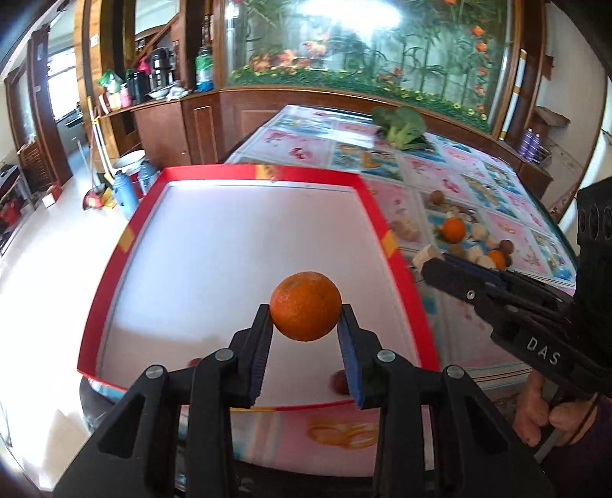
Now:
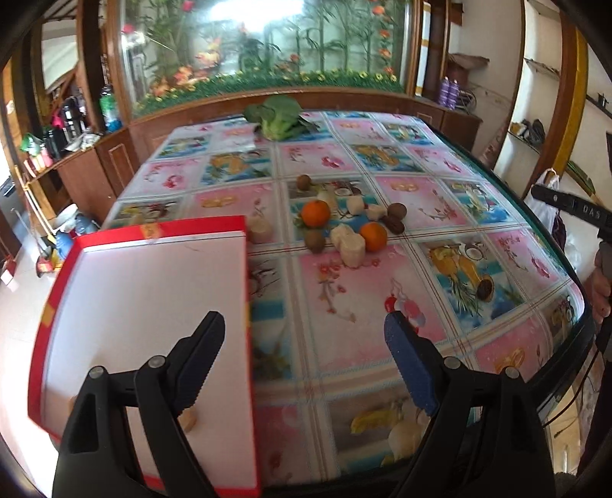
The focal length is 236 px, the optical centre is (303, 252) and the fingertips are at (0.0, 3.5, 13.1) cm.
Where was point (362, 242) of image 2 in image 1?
[493, 265]
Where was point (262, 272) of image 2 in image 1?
[414, 268]
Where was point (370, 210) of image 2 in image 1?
[489, 240]
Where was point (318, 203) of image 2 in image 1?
[460, 221]
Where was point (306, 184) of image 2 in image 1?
[439, 200]
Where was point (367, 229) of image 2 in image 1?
[495, 255]
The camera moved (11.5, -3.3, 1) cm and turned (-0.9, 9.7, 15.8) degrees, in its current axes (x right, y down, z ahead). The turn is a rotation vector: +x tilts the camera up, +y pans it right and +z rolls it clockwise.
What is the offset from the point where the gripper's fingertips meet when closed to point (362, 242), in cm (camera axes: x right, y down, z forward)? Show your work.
Same point in image 1: (493, 265)
Lens distortion: too large to triangulate
Depth by eye ~ 22.3 cm
Right of the camera = (x - centre x) * depth / focal length = (362 - 303) * 22.3 / 236 = 5.6 cm
Down from the camera = (y - centre y) * depth / focal length = (242 - 252) * 22.3 / 236 = -0.9 cm
Offset = (right, down, depth) - fingertips = (5.6, -0.9, 22.3) - (0.0, 3.5, 13.1) = (5.6, -4.4, 9.2) cm
Between the fingers? no
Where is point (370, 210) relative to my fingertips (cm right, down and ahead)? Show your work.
Same point in image 1: (489, 240)
Lens distortion: too large to triangulate
Depth by eye ~ 27.8 cm
Right of the camera ~ 8.2 cm
Down from the camera ~ -5.1 cm
Offset = (right, down, depth) - fingertips = (8.2, -5.1, 27.8) - (0.0, 3.5, 13.1) = (8.2, -8.6, 14.7) cm
Between the fingers? no
